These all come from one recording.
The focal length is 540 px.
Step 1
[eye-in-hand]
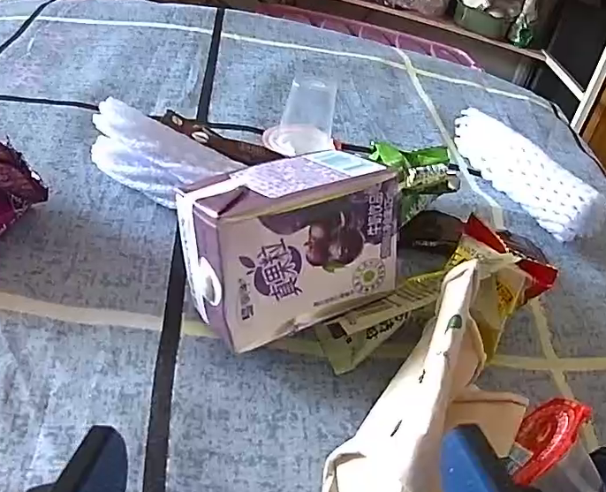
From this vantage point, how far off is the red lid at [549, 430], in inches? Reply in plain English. Seen from the camera, the red lid at [549, 430] lies at a depth of 5.9 inches.
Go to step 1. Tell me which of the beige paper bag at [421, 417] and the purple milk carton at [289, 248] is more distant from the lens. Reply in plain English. Measured from the camera, the farther of the beige paper bag at [421, 417] and the purple milk carton at [289, 248] is the purple milk carton.
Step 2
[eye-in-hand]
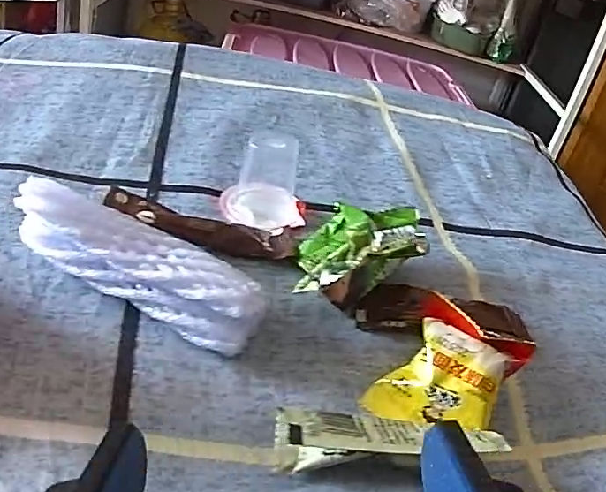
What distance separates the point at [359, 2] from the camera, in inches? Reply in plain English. The point at [359, 2] is at a depth of 46.4 inches.
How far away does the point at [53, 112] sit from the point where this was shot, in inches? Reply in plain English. The camera is separated from the point at [53, 112] by 13.0 inches.
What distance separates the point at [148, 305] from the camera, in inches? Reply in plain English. From the viewpoint of this photo, the point at [148, 305] is 8.3 inches away.
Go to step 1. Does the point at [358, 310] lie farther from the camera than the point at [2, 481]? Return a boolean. true
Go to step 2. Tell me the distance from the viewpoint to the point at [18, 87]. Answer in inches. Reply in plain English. The camera depth at the point at [18, 87] is 13.8 inches.
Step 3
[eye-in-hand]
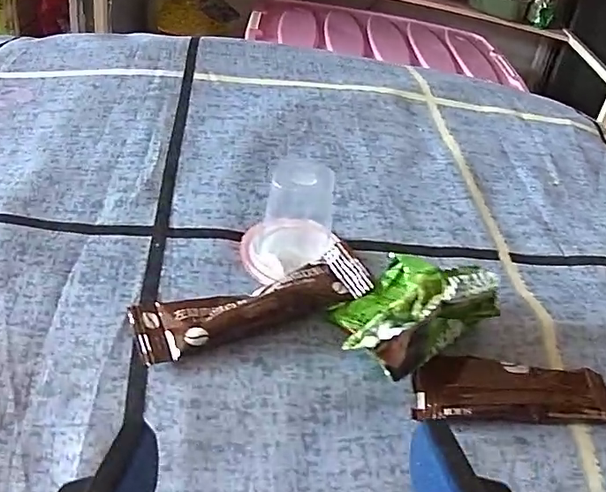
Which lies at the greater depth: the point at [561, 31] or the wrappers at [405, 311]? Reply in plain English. Between the point at [561, 31] and the wrappers at [405, 311], the object deeper in the scene is the point at [561, 31].
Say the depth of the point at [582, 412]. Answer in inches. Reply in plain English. The camera is separated from the point at [582, 412] by 7.5 inches.
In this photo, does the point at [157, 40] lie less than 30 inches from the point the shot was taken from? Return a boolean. true
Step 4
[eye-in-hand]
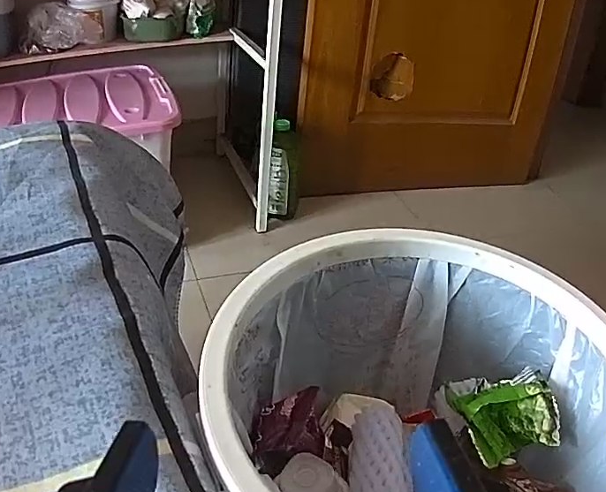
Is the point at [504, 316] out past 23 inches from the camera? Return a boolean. false
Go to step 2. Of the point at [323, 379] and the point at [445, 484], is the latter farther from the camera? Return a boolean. false
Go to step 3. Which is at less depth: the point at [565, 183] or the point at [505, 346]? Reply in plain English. Between the point at [565, 183] and the point at [505, 346], the lens is nearest to the point at [505, 346].
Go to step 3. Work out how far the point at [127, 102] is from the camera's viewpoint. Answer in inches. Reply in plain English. The z-distance from the camera to the point at [127, 102] is 12.5 inches.
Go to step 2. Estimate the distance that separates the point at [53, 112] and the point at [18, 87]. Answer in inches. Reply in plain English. The actual distance between the point at [53, 112] and the point at [18, 87] is close to 2.1 inches.
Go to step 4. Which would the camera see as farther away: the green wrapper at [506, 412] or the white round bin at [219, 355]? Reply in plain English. Of the green wrapper at [506, 412] and the white round bin at [219, 355], the more remote from the camera is the green wrapper.
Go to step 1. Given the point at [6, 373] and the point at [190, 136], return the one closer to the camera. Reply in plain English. Measured from the camera, the closer of the point at [6, 373] and the point at [190, 136] is the point at [6, 373].
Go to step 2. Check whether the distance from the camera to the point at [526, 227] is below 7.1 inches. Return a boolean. false
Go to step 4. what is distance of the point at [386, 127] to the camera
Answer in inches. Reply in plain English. The distance between the lens and the point at [386, 127] is 53.3 inches.
